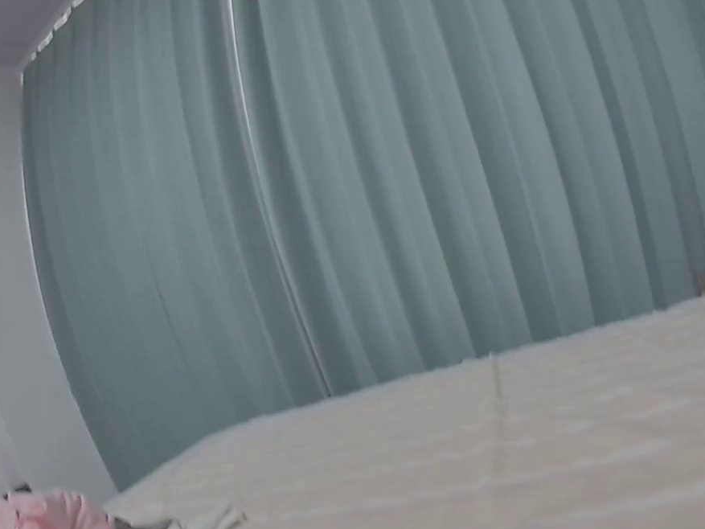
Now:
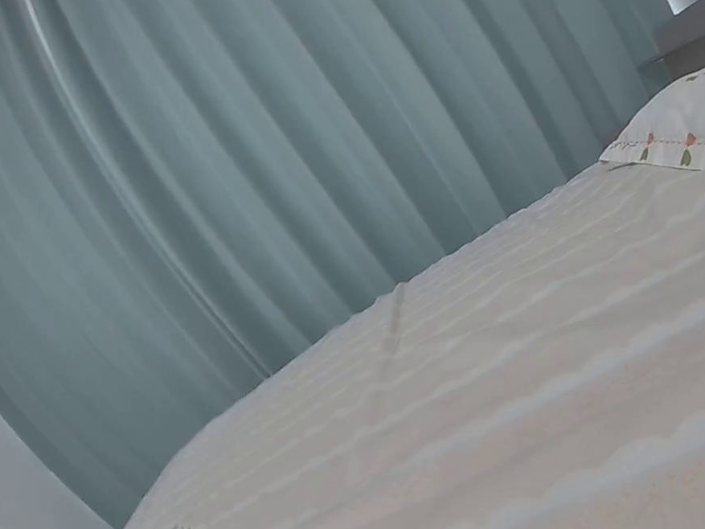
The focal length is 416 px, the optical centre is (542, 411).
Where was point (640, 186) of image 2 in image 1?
out of view
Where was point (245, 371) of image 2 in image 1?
[308, 379]
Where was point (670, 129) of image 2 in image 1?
out of view
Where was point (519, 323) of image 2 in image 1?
[655, 425]
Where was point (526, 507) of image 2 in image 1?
out of view
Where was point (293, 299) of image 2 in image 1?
[375, 333]
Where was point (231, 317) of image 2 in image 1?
[310, 328]
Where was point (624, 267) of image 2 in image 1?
out of view
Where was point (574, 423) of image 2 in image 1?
out of view
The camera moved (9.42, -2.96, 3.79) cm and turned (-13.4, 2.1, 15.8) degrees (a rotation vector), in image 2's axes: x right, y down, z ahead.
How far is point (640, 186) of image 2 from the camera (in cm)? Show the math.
Match in image 1: out of view, so can't triangulate
Depth: about 45.0 cm
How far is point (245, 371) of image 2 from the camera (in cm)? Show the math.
Match in image 1: (308, 379)
Lens distortion: too large to triangulate
Depth: about 123.7 cm
